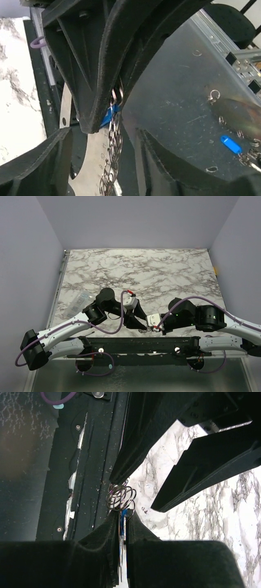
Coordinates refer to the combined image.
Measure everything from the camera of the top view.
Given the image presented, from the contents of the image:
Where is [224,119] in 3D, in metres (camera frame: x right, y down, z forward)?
(0.218, 0.050, 0.565)

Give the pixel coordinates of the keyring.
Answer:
(114,138)

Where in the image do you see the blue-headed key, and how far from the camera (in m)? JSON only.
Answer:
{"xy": [109, 115], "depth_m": 0.159}

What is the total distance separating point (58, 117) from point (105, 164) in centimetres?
31.8

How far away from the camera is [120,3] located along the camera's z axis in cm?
10.1

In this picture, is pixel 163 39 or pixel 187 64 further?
pixel 187 64

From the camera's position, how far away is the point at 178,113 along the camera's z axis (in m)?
0.54

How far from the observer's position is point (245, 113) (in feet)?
1.96

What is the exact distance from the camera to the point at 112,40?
0.12 metres

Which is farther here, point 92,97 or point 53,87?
point 53,87

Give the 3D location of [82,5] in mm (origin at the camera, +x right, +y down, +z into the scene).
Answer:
(-25, -48, 124)

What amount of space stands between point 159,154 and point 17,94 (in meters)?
0.45

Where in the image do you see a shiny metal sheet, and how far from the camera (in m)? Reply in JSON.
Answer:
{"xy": [191, 95], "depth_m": 0.592}

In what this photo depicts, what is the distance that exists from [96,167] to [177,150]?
32.3 centimetres

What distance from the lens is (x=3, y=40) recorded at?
560mm

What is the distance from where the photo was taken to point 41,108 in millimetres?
467

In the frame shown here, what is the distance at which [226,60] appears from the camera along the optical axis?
71.9 cm

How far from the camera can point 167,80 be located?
0.60m

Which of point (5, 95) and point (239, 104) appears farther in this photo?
point (239, 104)

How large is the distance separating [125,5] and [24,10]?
65.0cm
